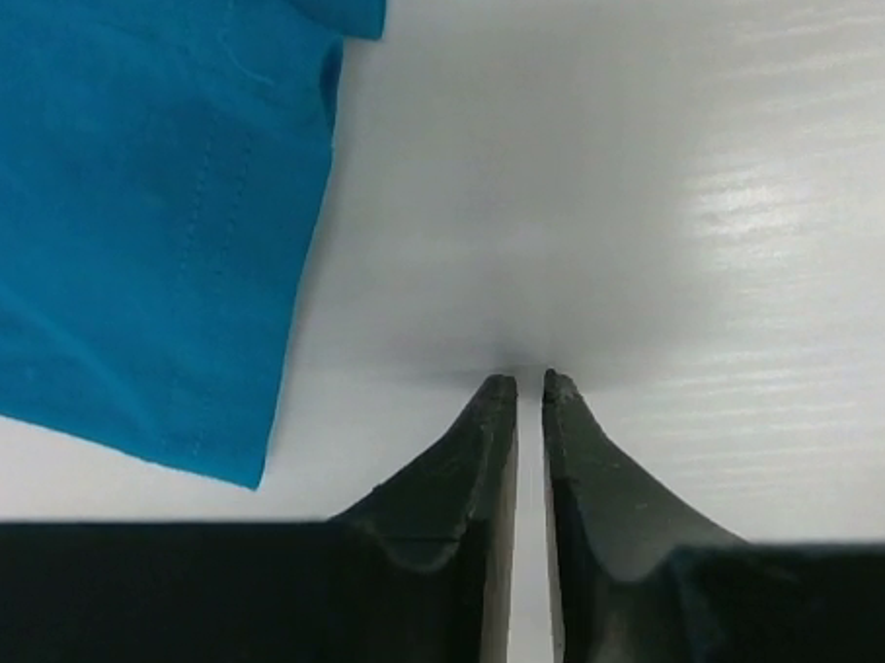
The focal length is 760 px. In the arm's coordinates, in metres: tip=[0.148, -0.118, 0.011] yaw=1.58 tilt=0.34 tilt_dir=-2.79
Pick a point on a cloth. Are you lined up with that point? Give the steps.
Cloth: at (114, 104)
Going straight down, the gripper lands at: (532, 383)
Gap right in the picture ~ -0.068 m
Gap up in the picture ~ 0.058 m
Picture right, in the arm's axes = (cos(yaw), sin(yaw)) = (cos(1.58), sin(1.58)) = (-0.009, 1.000)
Picture up, in the arm's axes = (-sin(yaw), cos(yaw)) = (-1.000, -0.009)
Move = gap right * picture right + gap up * picture up = -0.068 * (-0.009, 1.000) + 0.058 * (-1.000, -0.009) = (-0.057, -0.069) m
Target = tip + move = (0.148, -0.118) + (-0.057, -0.069) = (0.091, -0.187) m
Distance to move = sqrt((-0.057)**2 + (-0.069)**2) = 0.089 m
Lined up (within 0.02 m)? 0.089 >= 0.02, so no
